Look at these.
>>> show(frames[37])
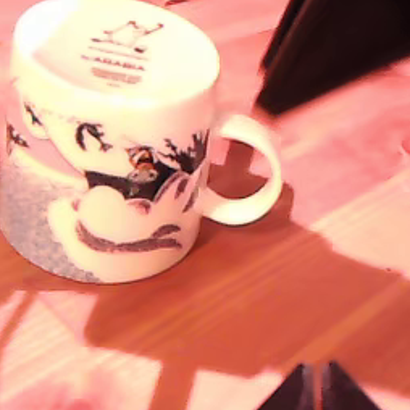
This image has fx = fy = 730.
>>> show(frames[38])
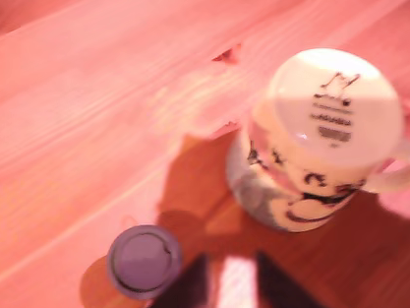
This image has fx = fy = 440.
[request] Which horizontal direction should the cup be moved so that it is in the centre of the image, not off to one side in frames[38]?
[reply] Left
